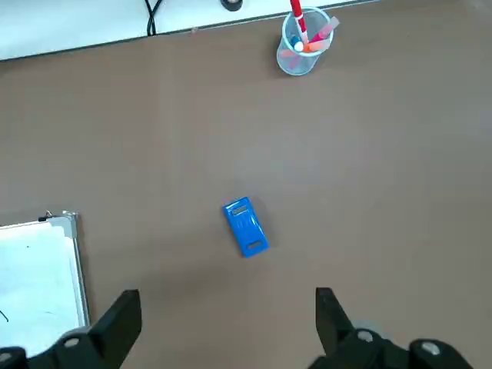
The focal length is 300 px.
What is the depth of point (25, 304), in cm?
57.5
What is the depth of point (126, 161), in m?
0.597
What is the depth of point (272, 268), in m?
0.596
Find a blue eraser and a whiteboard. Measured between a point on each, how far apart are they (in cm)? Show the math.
Blue eraser: at (240, 214), depth ≈ 56.4 cm
Whiteboard: at (43, 304), depth ≈ 57.6 cm
Gap across the image ≈ 42.3 cm
Depth gap = 57.6 − 56.4 = 1.2 cm
Straight-line distance = √(gap across the image² + depth gap²) = √(42.3² + 1.2²) = 42.3 cm
